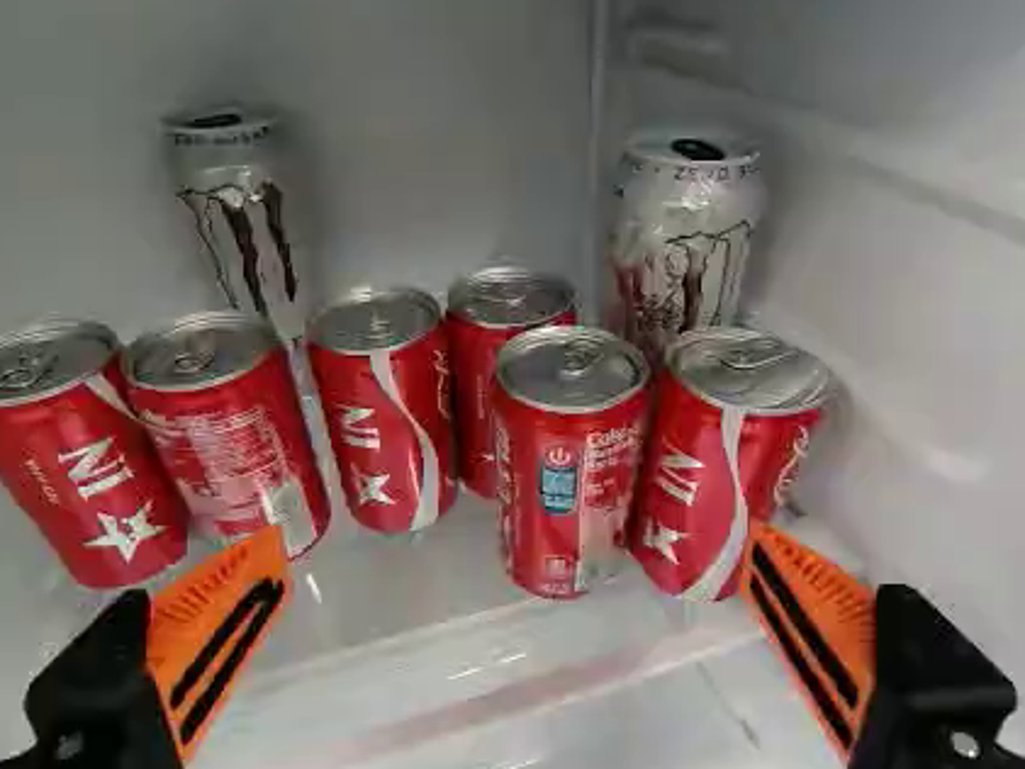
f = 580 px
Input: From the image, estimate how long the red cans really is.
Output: Around 11.0 cm, longest side.
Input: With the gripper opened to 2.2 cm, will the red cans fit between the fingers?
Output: No.
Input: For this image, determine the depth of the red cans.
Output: Roughly 23.2 cm.
